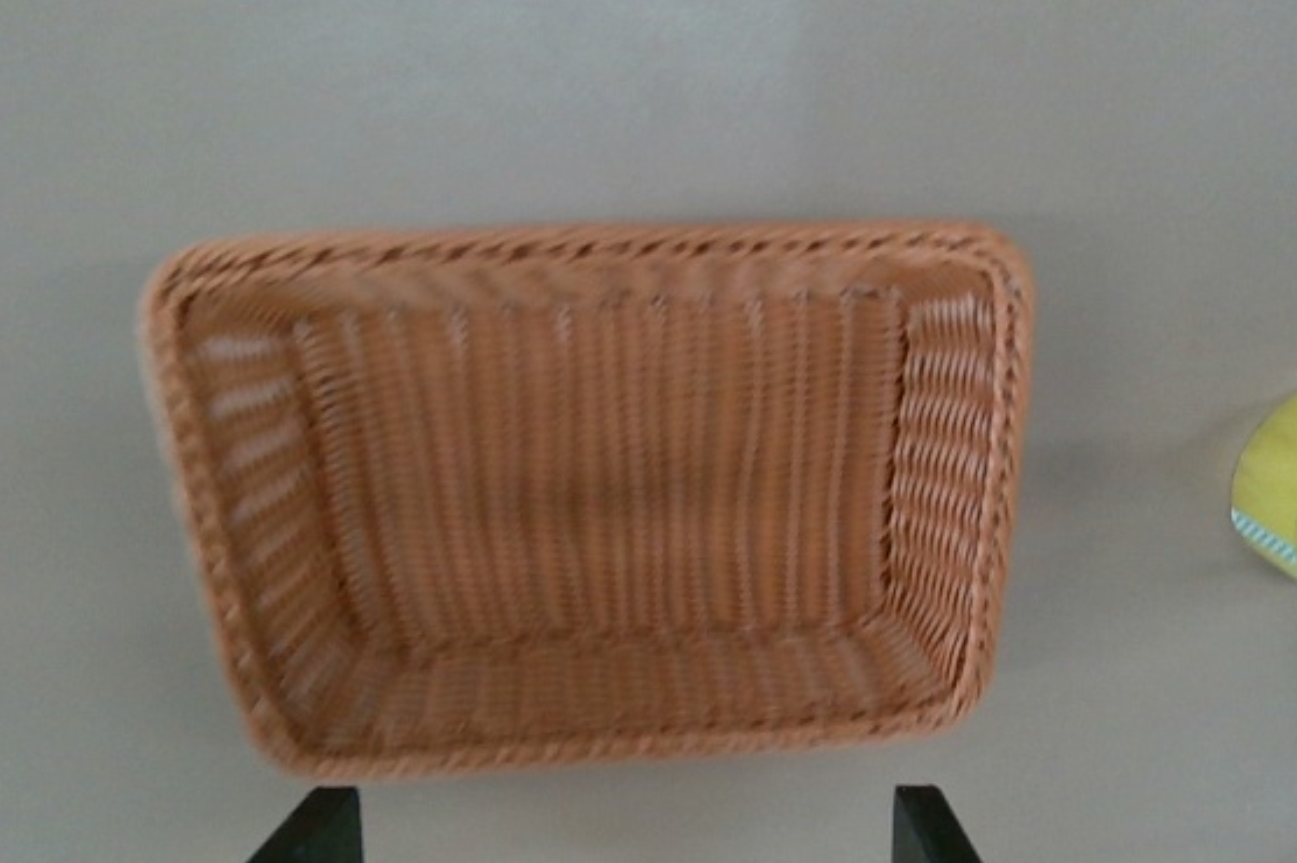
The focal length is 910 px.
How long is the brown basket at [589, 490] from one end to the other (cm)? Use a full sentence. The length of the brown basket at [589, 490] is about 34.1cm.
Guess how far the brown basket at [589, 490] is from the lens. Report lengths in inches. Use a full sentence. The camera is separated from the brown basket at [589, 490] by 17.0in.
